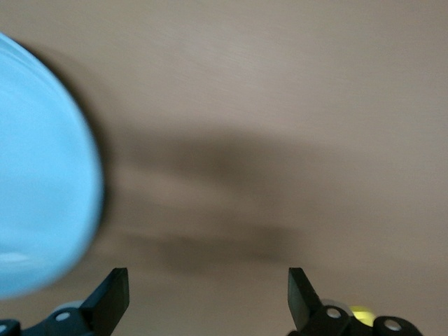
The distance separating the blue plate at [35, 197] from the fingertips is 6 inches.
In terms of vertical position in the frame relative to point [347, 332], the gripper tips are further up.
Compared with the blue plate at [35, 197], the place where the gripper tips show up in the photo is lower.
